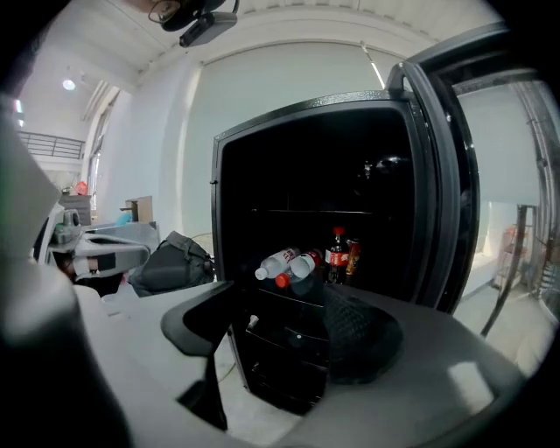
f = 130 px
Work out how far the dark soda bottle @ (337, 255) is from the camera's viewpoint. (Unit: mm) 314
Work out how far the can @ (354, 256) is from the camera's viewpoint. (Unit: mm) 370
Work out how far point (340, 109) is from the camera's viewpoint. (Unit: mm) 144
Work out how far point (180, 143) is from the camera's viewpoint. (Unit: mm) 923
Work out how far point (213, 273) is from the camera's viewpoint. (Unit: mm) 561
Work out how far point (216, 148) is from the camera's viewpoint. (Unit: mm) 260
